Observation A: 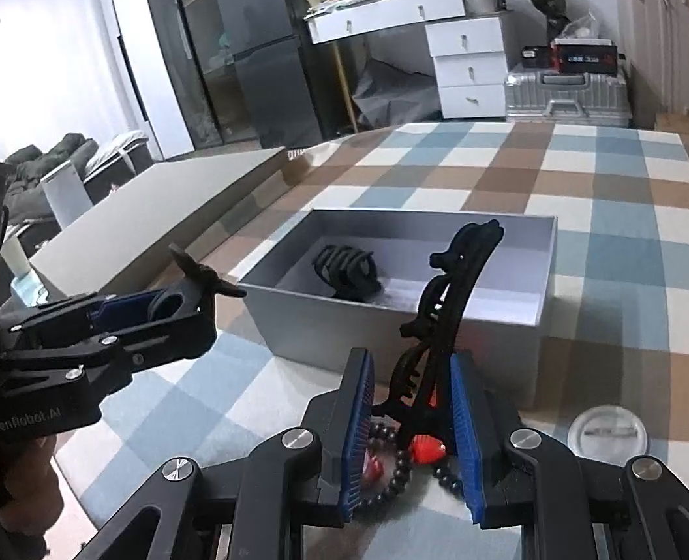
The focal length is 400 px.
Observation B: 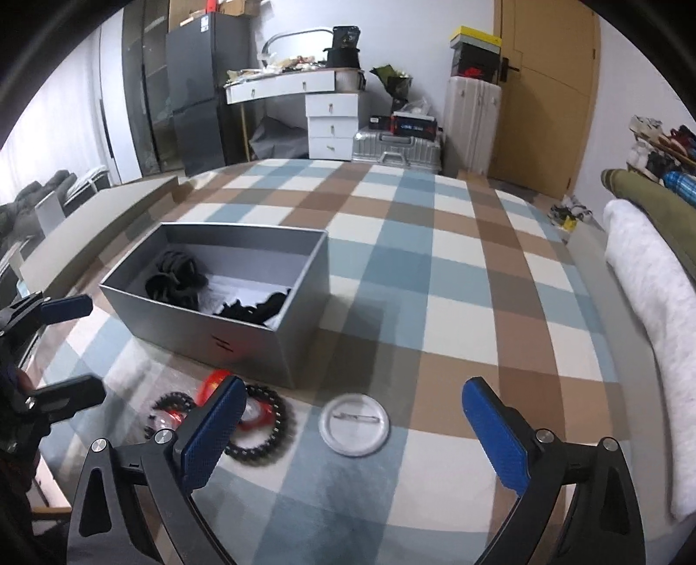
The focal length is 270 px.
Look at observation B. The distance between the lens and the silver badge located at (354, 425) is 15.4 centimetres.
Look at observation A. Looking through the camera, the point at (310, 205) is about 47.8 centimetres away.
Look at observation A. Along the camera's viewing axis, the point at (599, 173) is 36.4 centimetres out.
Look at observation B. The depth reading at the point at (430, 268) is 26.7 centimetres.
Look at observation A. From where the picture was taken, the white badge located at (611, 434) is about 16.0 centimetres away.
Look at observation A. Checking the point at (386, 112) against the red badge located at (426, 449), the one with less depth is the red badge located at (426, 449).
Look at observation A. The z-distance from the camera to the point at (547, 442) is 7.3 centimetres.
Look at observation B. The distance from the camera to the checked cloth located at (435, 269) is 26.6 centimetres.
